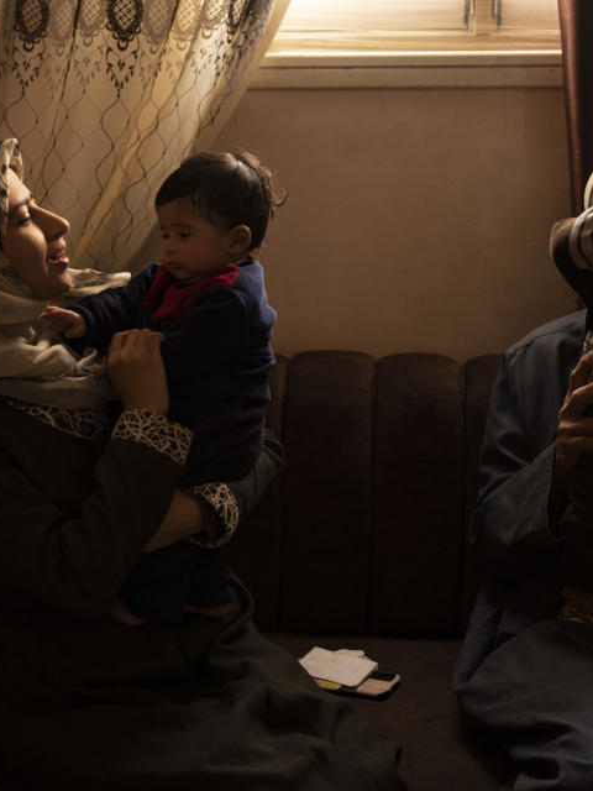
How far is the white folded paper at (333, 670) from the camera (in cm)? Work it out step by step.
Edge pixels: (298, 662), (377, 668)
True size ≈ 14.3 cm
Size in the image = sqrt((377 - 298)^2 + (668 - 662)^2) = 79 px
Focal length ≈ 960 px
Distance = focal length * true size / size in the image = 960 * 14.3 / 79 = 173.8 cm
